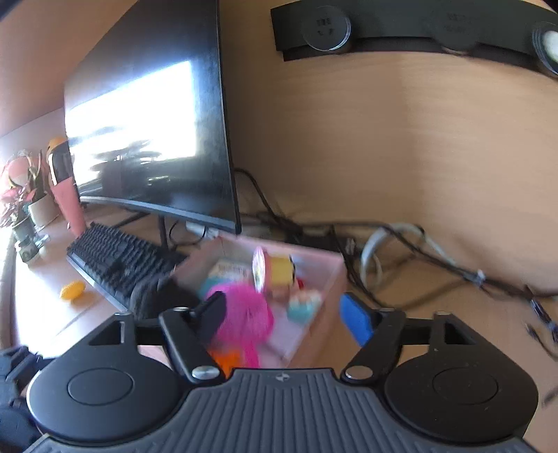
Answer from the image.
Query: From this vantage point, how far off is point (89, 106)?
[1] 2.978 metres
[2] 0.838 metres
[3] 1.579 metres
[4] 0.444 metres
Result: 4
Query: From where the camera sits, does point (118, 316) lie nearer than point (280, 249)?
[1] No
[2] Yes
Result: 2
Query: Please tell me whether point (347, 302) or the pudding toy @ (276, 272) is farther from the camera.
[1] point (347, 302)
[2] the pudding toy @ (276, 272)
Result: 2
